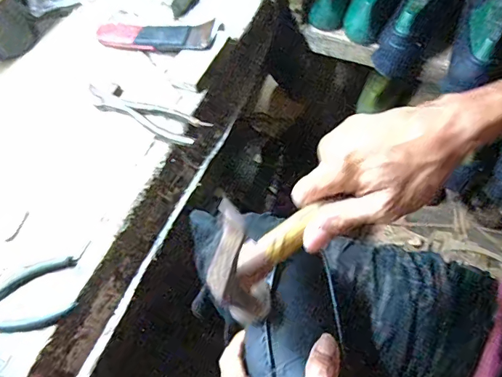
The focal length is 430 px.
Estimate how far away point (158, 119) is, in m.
0.56
